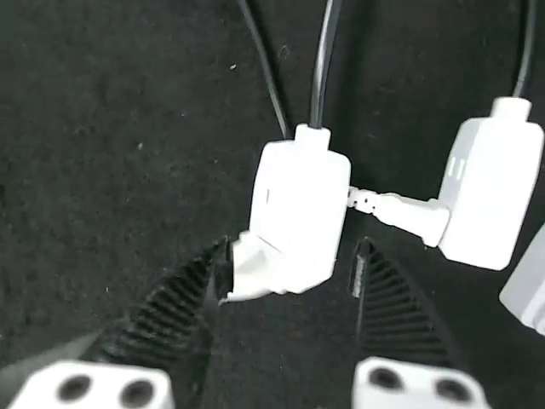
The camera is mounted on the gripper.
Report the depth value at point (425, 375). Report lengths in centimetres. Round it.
8 cm
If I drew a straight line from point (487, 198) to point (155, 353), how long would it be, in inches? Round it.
4 in
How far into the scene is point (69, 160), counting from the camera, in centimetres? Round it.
16 cm
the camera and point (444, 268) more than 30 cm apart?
no
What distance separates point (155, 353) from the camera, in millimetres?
83 mm
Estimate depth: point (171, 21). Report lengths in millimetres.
141 mm
